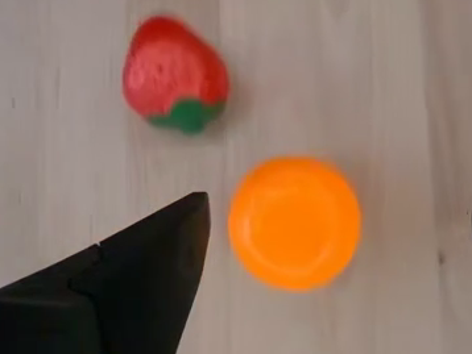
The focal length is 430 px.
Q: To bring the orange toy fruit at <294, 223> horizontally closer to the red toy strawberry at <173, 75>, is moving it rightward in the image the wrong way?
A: Yes
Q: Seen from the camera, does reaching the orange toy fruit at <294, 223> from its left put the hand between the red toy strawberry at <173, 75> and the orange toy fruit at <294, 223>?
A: Yes
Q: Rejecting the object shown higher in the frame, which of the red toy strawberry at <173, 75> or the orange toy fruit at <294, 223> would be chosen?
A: The orange toy fruit
